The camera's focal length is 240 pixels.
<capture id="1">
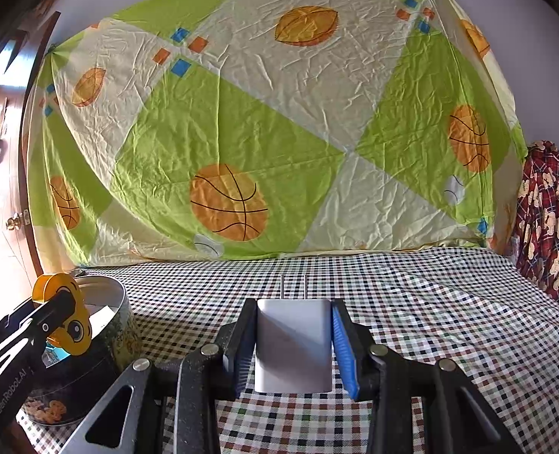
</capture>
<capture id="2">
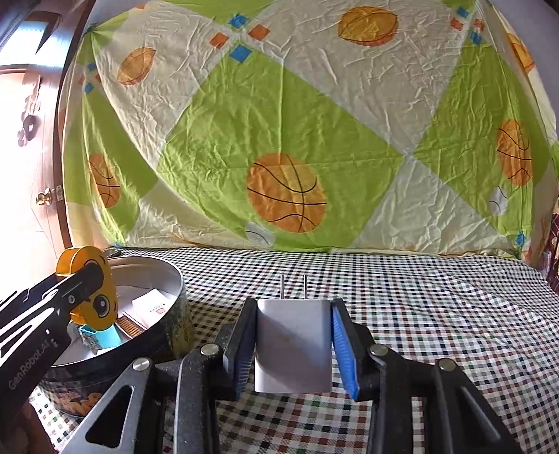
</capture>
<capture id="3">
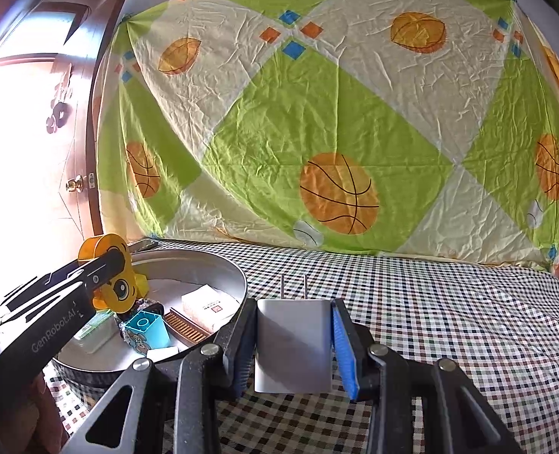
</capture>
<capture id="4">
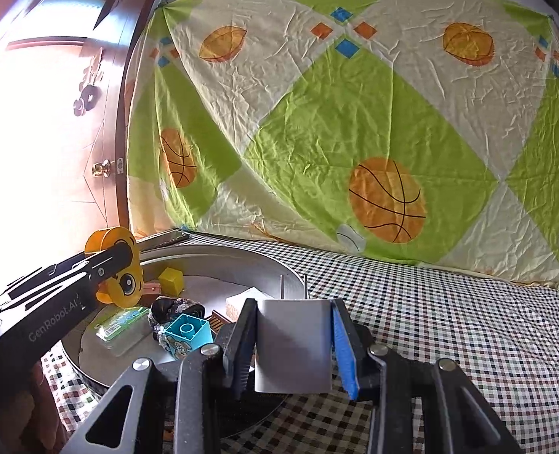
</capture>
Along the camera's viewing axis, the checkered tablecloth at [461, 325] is 23.1 cm out.
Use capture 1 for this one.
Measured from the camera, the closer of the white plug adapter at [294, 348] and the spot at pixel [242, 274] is the white plug adapter at [294, 348].
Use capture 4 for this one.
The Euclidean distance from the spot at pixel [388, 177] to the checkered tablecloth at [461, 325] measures 28.3 cm.
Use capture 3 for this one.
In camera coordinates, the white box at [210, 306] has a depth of 25.2 cm.
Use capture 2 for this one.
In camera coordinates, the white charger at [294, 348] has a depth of 9.6 cm.
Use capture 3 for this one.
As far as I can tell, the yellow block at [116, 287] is 14.4 cm from the camera.
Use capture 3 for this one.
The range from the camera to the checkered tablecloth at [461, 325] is 21.7 cm.
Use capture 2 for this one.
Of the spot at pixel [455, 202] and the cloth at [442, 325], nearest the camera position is the cloth at [442, 325].
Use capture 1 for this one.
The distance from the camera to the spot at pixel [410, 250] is 44.7 cm.
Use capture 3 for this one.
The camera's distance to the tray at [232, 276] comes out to 29.4 cm.
